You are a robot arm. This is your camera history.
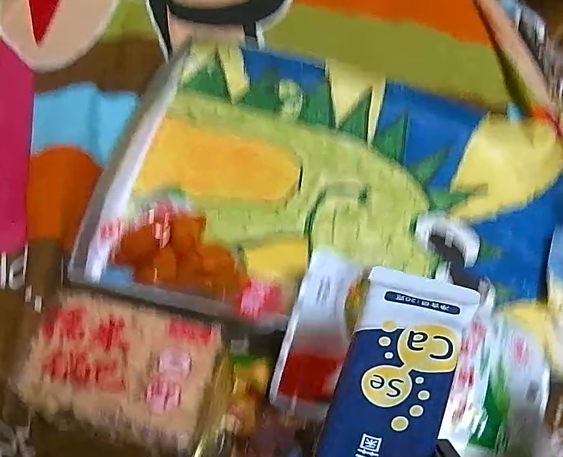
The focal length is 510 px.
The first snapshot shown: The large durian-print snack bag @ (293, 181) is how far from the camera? about 0.370 m
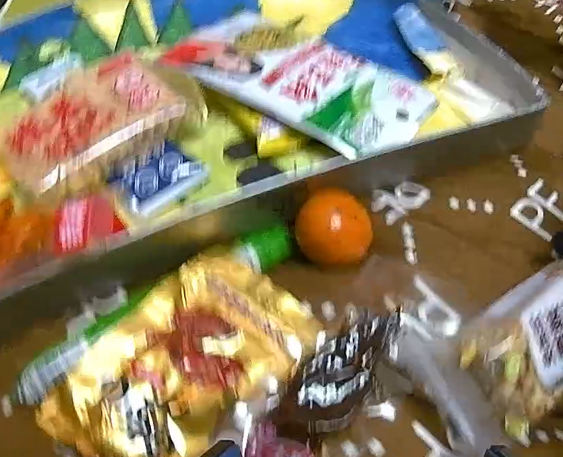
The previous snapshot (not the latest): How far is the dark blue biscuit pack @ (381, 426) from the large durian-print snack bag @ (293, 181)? about 0.255 m
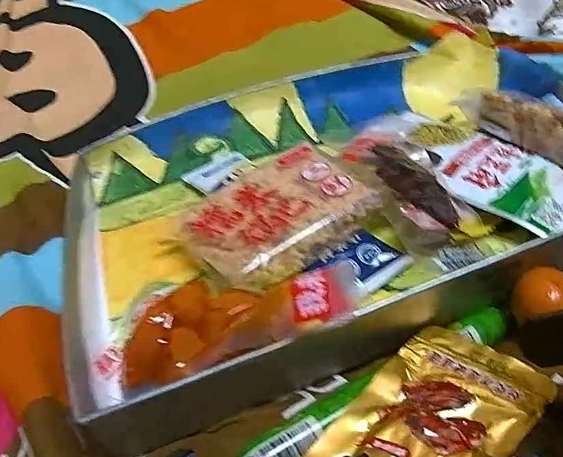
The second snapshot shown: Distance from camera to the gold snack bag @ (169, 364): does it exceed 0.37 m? nope
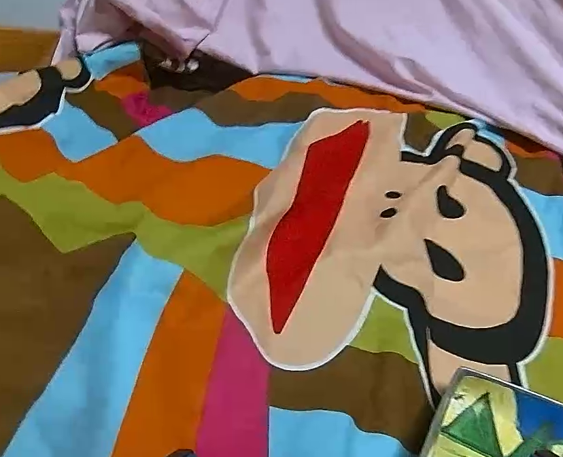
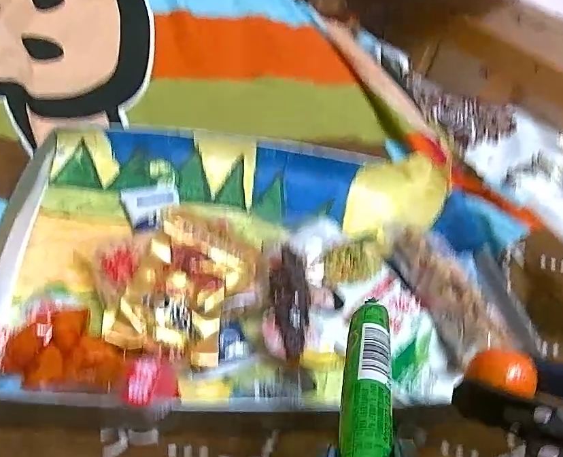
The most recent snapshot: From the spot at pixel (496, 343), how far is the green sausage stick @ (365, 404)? about 0.189 m
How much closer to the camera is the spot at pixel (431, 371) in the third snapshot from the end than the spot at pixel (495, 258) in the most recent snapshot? 0.220 m
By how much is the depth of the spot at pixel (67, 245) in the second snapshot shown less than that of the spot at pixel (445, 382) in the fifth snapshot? 0.134 m
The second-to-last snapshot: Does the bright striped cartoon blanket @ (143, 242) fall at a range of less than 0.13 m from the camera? nope
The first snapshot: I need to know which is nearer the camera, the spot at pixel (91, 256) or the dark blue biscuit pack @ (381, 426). the dark blue biscuit pack @ (381, 426)
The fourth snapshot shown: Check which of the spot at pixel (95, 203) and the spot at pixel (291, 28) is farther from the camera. the spot at pixel (291, 28)
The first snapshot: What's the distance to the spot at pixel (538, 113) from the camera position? about 0.494 m
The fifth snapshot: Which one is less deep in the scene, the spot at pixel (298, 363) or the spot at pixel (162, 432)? the spot at pixel (162, 432)
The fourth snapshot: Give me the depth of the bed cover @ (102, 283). about 0.263 m
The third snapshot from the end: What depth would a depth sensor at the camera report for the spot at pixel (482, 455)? about 0.146 m
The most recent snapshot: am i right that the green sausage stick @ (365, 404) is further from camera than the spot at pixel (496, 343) nope
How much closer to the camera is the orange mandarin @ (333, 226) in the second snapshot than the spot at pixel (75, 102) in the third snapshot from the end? 0.214 m
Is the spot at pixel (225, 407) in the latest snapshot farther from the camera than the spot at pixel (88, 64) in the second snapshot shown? nope
